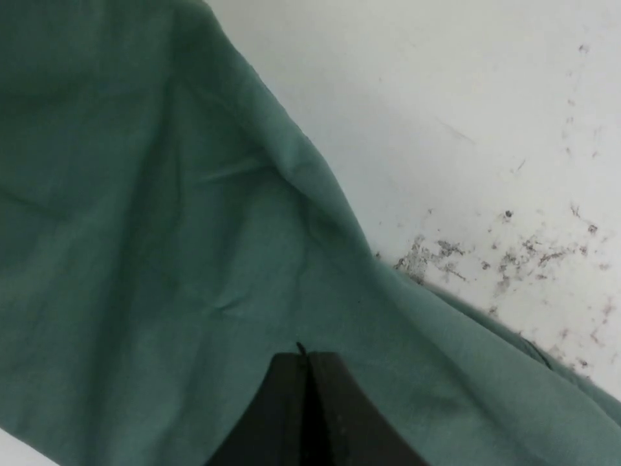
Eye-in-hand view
Range to the green cloth at (x=88, y=259) in cm? Tell me briefly. -> I'd estimate 26.3 centimetres.
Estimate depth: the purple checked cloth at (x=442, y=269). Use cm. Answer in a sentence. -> I don't see any purple checked cloth in this image.
how far is it the surface at (x=397, y=422) to the surface at (x=393, y=396)
Use cm. Tell me briefly. -> My estimate is 1.1 centimetres.
